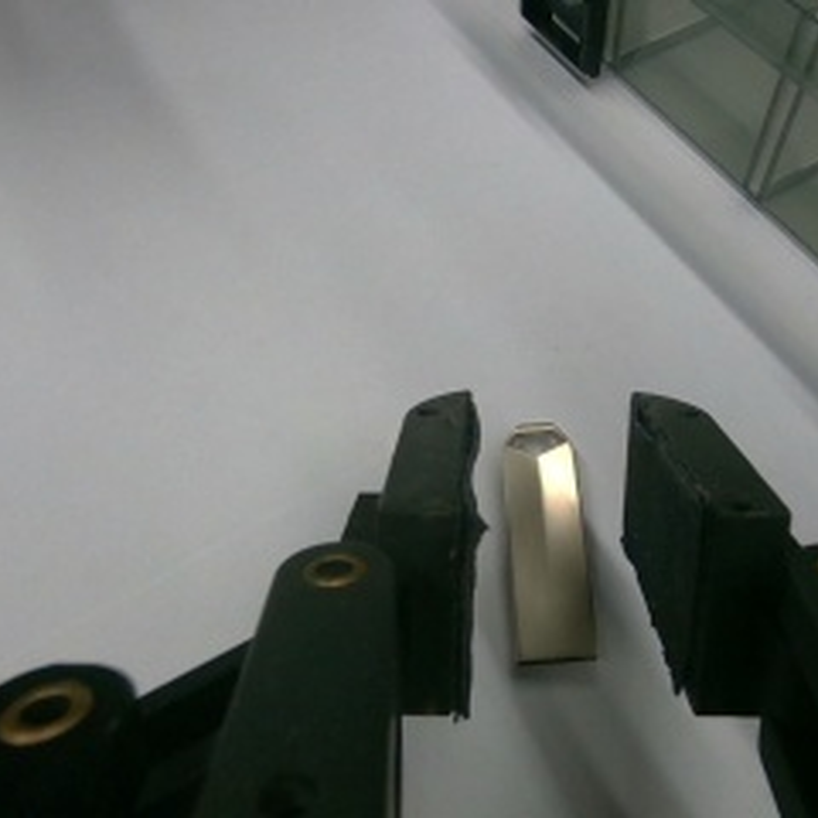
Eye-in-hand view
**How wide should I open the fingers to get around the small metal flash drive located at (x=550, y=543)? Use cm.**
approximately 1.2 cm

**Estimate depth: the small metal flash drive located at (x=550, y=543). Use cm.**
approximately 11.6 cm

